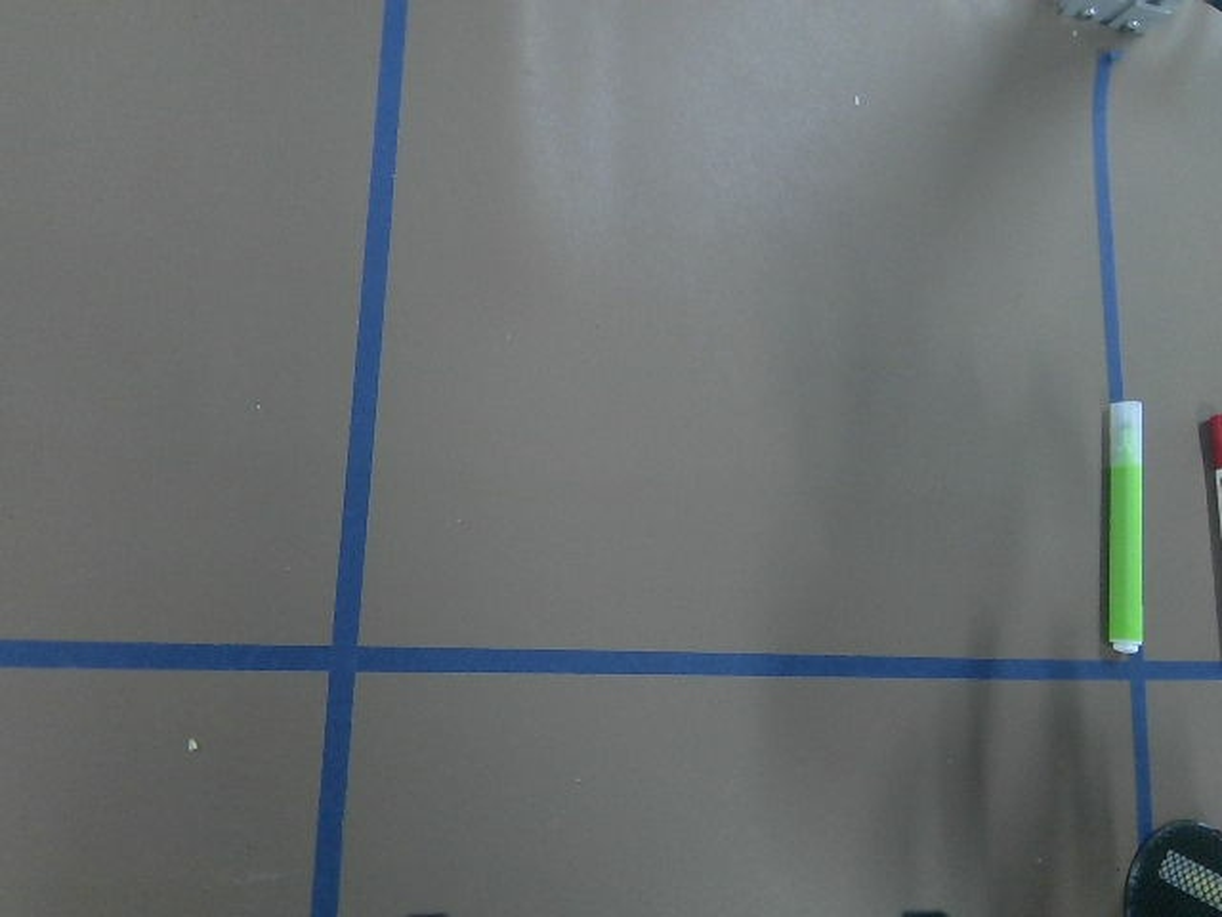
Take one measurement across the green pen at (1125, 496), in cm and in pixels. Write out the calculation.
Actual span ≈ 13.4 cm
Endpoints: (1125, 402), (1125, 652)
Span in pixels = 652 − 402 = 250 px
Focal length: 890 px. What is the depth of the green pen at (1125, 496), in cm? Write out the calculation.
Depth = focal length × actual span ÷ span in pixels = 890 × 13.4 ÷ 250 = 47.7 cm
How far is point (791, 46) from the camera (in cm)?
46.4
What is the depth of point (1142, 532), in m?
0.482
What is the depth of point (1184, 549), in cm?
49.0
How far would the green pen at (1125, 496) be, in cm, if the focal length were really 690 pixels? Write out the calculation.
Depth = focal length × actual span ÷ span in pixels = 690 × 13.4 ÷ 250 = 37.0 cm
